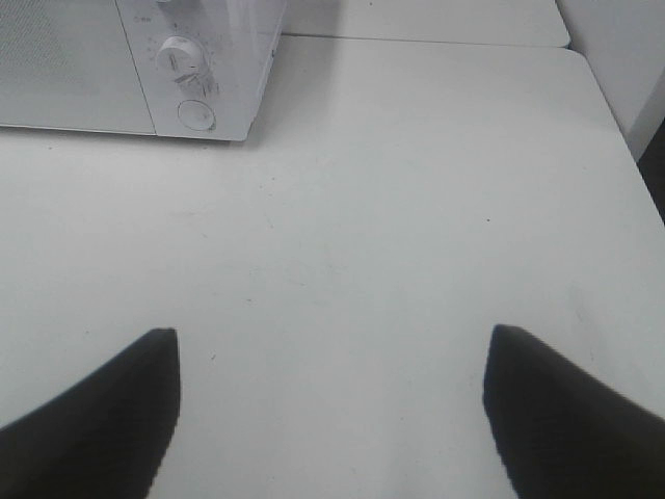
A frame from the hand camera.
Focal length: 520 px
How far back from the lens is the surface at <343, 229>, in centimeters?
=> Somewhere near 47.4cm.
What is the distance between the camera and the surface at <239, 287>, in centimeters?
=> Maybe 43.0cm.
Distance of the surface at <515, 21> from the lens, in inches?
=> 28.8in.
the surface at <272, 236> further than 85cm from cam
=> No
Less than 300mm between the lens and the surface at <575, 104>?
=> No
